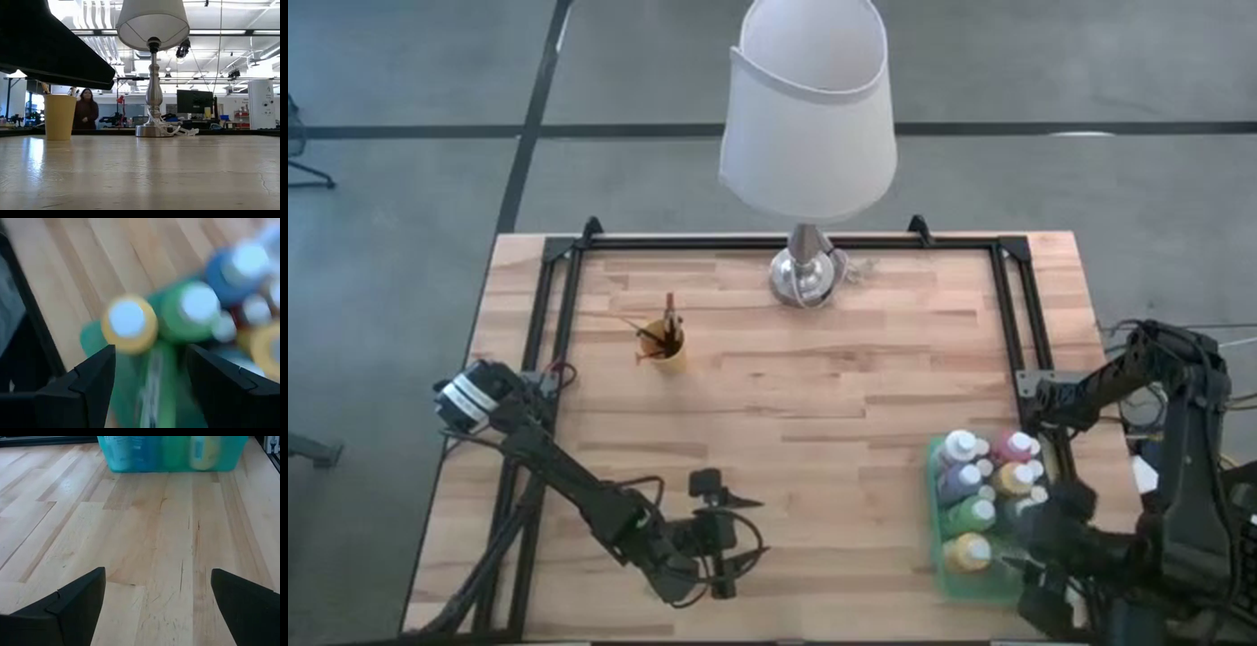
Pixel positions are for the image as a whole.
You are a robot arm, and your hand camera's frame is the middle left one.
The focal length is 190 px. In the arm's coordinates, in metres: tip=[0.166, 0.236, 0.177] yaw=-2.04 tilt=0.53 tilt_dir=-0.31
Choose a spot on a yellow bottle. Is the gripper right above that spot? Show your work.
Yellow bottle: pixel (128, 323)
Going straight down, the gripper lands at: (155, 354)
Gap right in the image ≈ -0.022 m
Gap up in the image ≈ 0.026 m
Image right, in the arm's axes = (cos(yaw), sin(yaw)) = (cos(-2.04), sin(-2.04)) = (-0.452, -0.892)
Image up, in the arm's axes = (-sin(yaw), cos(yaw)) = (0.892, -0.452)
Move = gap right × image right + gap up × image up = -0.022 × (-0.452, -0.892) + 0.026 × (0.892, -0.452) = (0.033, 0.008) m
Target = tip + move = (0.166, 0.236) + (0.033, 0.008) = (0.199, 0.244) m
Distance to move = √(0.033² + 0.008²) = 0.034 m
Lined up (within 0.02 m)? 0.034 ≥ 0.02, so no
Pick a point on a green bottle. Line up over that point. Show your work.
Green bottle: pixel (194, 306)
Going straight down, the gripper lands at: (155, 354)
Gap right in the image ≈ 0.029 m
Gap up in the image ≈ 0.036 m
Image right, in the arm's axes = (cos(yaw), sin(yaw)) = (cos(-2.04), sin(-2.04)) = (-0.452, -0.892)
Image up, in the arm's axes = (-sin(yaw), cos(yaw)) = (0.892, -0.452)
Move = gap right × image right + gap up × image up = 0.029 × (-0.452, -0.892) + 0.036 × (0.892, -0.452) = (0.019, -0.042) m
Target = tip + move = (0.166, 0.236) + (0.019, -0.042) = (0.185, 0.194) m
Distance to move = √(0.019² + (-0.042)²) = 0.046 m
Lined up before moving (within 0.02 m)? 0.046 ≥ 0.02, so no
